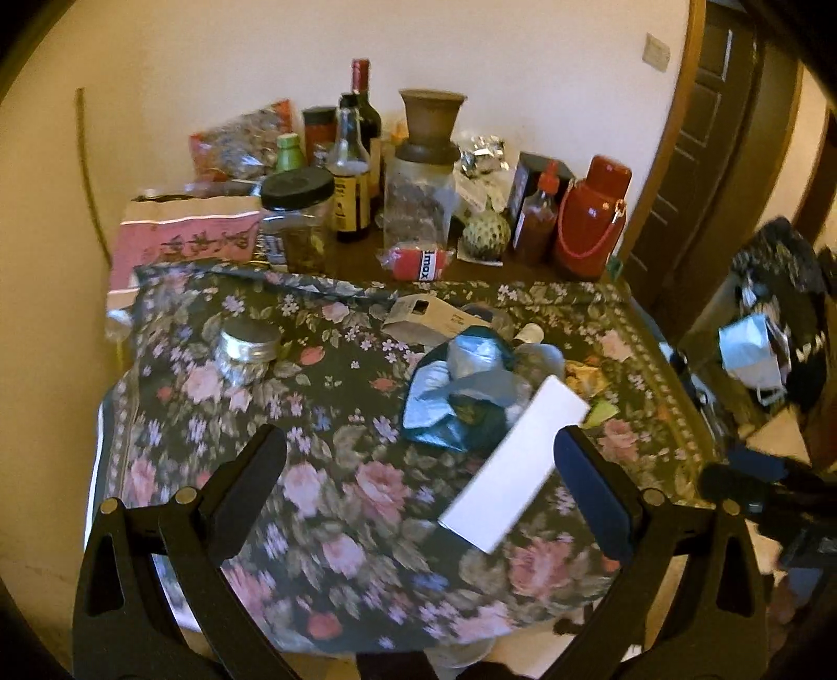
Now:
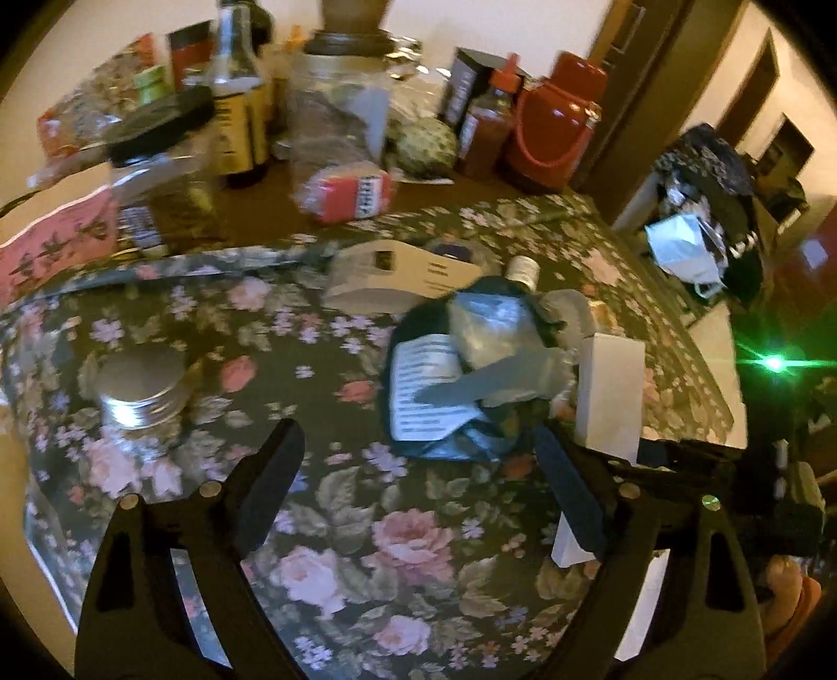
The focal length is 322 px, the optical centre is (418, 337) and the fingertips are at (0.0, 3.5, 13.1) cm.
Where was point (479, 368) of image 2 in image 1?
[456, 379]
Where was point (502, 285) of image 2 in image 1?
[487, 329]
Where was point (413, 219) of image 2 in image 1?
[458, 287]
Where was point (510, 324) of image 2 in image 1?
[487, 358]
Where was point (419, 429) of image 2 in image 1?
[418, 419]
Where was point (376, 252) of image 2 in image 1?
[418, 301]
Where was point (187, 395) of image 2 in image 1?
[276, 356]
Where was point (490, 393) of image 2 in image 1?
[455, 390]
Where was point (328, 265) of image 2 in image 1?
[392, 307]
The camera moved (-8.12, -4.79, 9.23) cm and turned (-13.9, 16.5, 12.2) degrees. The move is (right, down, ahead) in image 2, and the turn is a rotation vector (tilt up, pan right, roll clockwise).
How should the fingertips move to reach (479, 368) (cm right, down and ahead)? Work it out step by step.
Same point in image 1: (456, 379)
Lens distortion: small
Without the rotation = (456, 379) rotated by (13.9, -16.5, -12.2) degrees = (362, 302)
Shift in x = 362 - 479 = -117 px
Pixels from centre = 362 - 418 = -56 px
Depth = (focal length * move right - pixels from centre * move ahead) / shift = (322 * (-8.12) - (-56) * 9.23) / (-117) = (-2614.64 - (-516.88)) / (-117) = -2097.76 / (-117) = 17.9 cm
Right of the camera = (x - centre x) * depth / focal length = (479 - 418) * 17.9 / 322 = 3.4 cm
Down from the camera = (y - centre y) * depth / focal length = (368 - 337) * 17.9 / 322 = 1.7 cm
Offset = (right, down, depth) - fingertips = (3.4, 1.7, 17.9) - (0.0, 3.5, 13.1) = (3.4, -1.8, 4.8) cm
If I closed now, would that point be between the fingertips? no
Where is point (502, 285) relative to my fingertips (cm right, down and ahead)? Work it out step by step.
Same point in image 1: (487, 329)
Lens distortion: small
Without the rotation = (487, 329) rotated by (13.9, -16.5, -12.2) degrees = (382, 245)
Shift in x = 382 - 502 = -120 px
Pixels from centre = 382 - 418 = -36 px
Depth = (focal length * move right - pixels from centre * move ahead) / shift = (322 * (-8.12) - (-36) * 9.23) / (-120) = (-2614.64 - (-332.28)) / (-120) = -2282.36 / (-120) = 19.0 cm
Right of the camera ≈ 5.1 cm
Down from the camera ≈ -3.2 cm
Offset = (right, down, depth) - fingertips = (5.1, -3.2, 19.0) - (0.0, 3.5, 13.1) = (5.1, -6.7, 5.9) cm
If I closed now, would that point be between the fingertips? no
